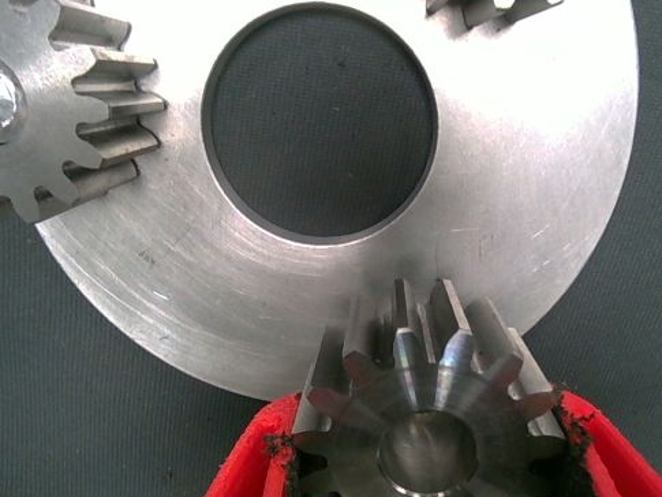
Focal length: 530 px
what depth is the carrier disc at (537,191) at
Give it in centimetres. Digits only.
12.0
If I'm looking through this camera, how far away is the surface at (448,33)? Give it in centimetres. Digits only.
11.3
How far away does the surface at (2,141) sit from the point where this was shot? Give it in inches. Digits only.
3.9
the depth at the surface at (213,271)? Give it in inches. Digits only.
5.1
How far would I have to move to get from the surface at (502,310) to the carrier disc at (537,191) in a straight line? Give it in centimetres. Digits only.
3.0
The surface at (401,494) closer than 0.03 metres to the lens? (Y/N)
N.
